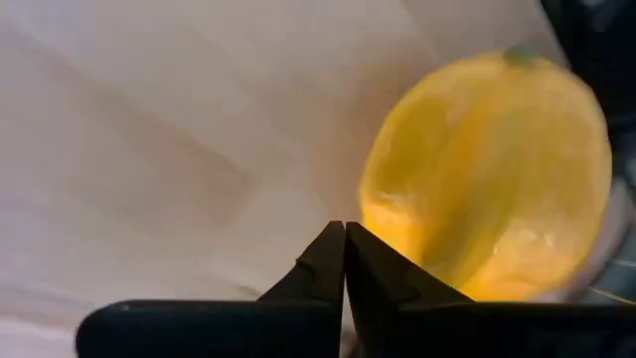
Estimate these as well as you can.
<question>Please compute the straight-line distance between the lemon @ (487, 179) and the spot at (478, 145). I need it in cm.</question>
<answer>1.5</answer>
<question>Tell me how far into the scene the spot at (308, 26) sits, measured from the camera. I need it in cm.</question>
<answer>12.6</answer>
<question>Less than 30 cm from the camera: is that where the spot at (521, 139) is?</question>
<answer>yes</answer>
